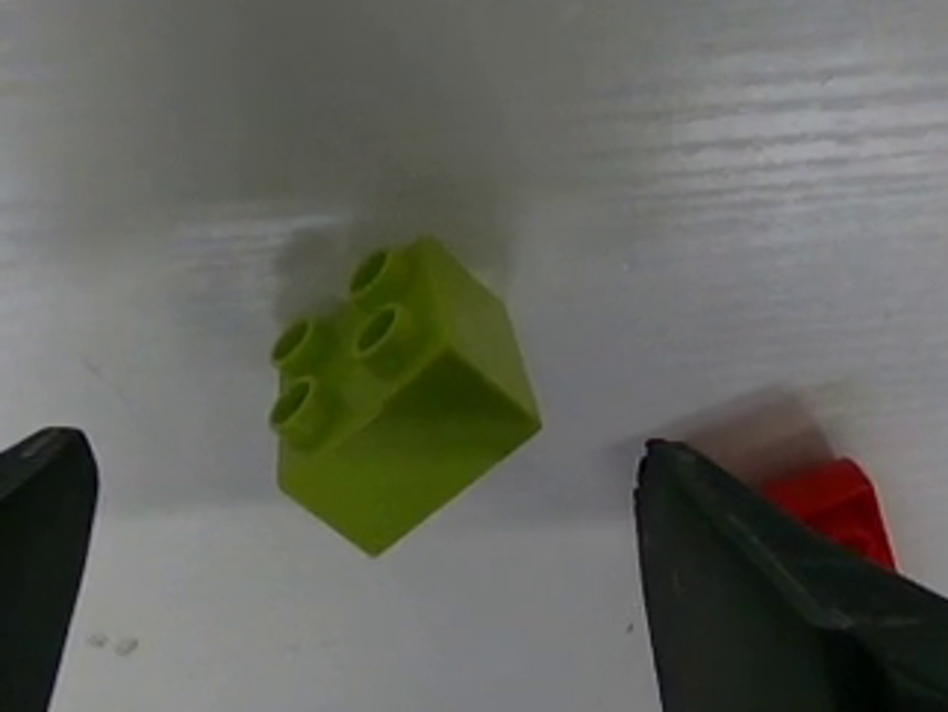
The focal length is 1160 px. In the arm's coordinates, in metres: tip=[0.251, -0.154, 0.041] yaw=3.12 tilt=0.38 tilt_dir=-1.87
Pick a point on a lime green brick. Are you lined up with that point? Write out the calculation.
Lime green brick: at (407, 395)
Spot straight below the gripper: (348, 445)
Offset right in the picture ≈ 0.008 m
Offset up in the picture ≈ 0.008 m
Picture right, in the arm's axes = (cos(yaw), sin(yaw)) = (cos(3.12), sin(3.12)) = (-1.000, 0.022)
Picture up, in the arm's axes = (-sin(yaw), cos(yaw)) = (-0.022, -1.000)
Move = offset right × picture right + offset up × picture up = 0.008 × (-1.000, 0.022) + 0.008 × (-0.022, -1.000) = (-0.008, -0.008) m
New position = tip + move = (0.251, -0.154) + (-0.008, -0.008) = (0.243, -0.162) m
Distance to move = √((-0.008)² + (-0.008)²) = 0.011 m
Lined up (within 0.02 m)? 0.011 < 0.02, so yes
